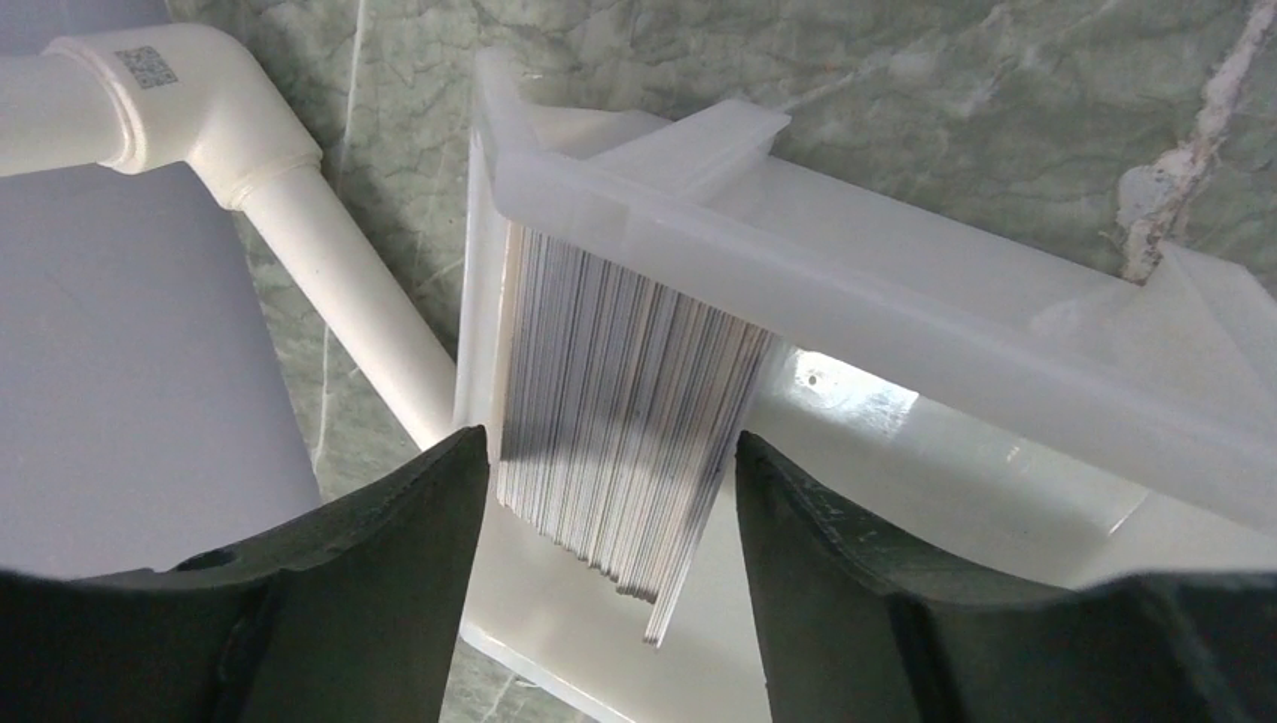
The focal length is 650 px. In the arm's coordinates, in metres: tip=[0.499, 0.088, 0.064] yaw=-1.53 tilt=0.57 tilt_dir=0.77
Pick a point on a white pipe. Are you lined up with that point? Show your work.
White pipe: pixel (59, 128)
Spot straight below the gripper: (610, 441)
Offset right in the picture ≈ -0.137 m
Offset up in the picture ≈ 0.063 m
Picture right, in the arm's axes = (cos(yaw), sin(yaw)) = (cos(-1.53), sin(-1.53)) = (0.041, -0.999)
Picture up, in the arm's axes = (-sin(yaw), cos(yaw)) = (0.999, 0.041)
Move = offset right × picture right + offset up × picture up = -0.137 × (0.041, -0.999) + 0.063 × (0.999, 0.041) = (0.057, 0.139) m
Target = tip + move = (0.499, 0.088) + (0.057, 0.139) = (0.556, 0.227) m
Length of the move = √(0.057² + 0.139²) = 0.150 m
Lined up (within 0.02 m)? 0.150 ≥ 0.02, so no
